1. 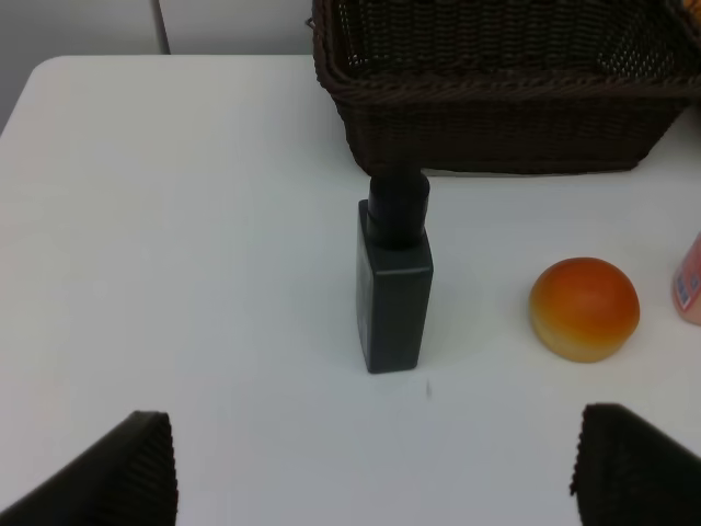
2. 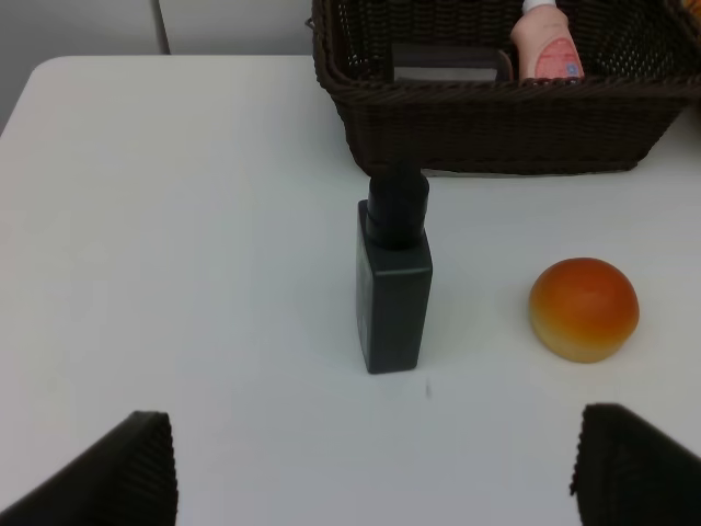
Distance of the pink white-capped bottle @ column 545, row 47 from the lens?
548 millimeters.
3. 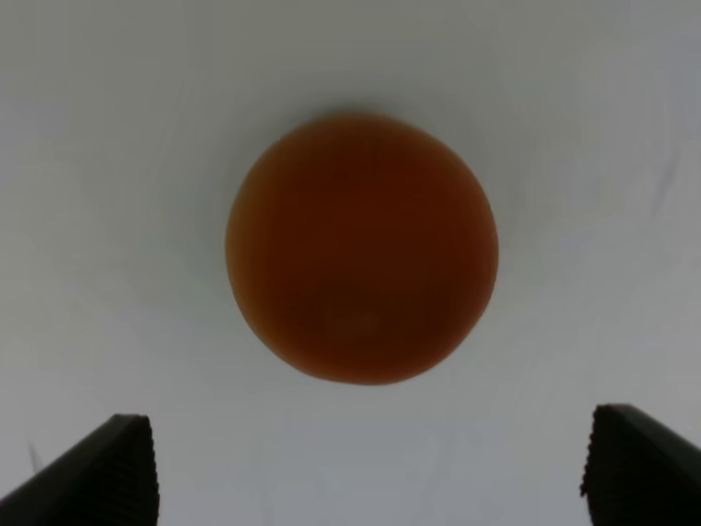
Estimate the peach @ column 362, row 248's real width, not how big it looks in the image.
64 millimeters.
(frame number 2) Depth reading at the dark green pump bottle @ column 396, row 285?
358 millimeters.
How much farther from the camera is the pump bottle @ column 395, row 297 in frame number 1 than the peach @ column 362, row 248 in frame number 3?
218 millimeters.
